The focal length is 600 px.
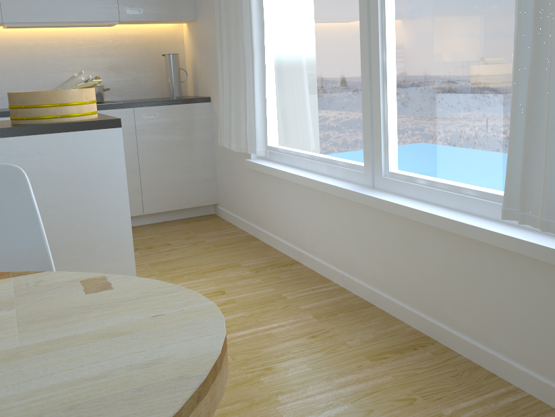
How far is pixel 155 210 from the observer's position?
4.59 m

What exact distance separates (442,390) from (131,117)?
3.10m

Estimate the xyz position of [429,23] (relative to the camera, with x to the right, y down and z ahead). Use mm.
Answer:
(608, -739, 2352)

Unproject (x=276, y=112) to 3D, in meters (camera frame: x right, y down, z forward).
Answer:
(-0.01, -0.61, 3.78)

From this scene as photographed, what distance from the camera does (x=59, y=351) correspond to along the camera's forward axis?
89 cm

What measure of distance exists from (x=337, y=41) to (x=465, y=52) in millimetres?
928

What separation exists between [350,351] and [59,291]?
59.6 inches

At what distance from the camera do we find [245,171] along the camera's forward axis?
13.7ft

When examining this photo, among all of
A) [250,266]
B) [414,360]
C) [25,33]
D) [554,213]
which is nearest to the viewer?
[554,213]

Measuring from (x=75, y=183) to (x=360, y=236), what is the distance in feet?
4.38

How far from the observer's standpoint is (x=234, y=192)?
174 inches

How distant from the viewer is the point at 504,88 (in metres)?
2.06

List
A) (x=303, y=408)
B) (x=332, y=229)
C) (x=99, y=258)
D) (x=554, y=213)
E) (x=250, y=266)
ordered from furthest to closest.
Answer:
(x=250, y=266) > (x=332, y=229) > (x=99, y=258) > (x=303, y=408) > (x=554, y=213)

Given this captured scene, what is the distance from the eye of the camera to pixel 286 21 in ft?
11.4

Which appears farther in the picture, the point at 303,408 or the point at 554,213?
the point at 303,408

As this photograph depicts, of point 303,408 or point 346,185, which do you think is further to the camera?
point 346,185

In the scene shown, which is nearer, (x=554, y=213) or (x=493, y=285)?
(x=554, y=213)

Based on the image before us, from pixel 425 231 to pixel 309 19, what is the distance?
1.44 m

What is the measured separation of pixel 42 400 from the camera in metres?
0.76

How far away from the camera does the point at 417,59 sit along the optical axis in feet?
8.05

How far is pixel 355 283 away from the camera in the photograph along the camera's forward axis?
2992 mm

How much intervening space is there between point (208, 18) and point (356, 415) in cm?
328

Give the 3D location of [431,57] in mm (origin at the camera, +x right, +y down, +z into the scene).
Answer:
(620, -610, 2373)
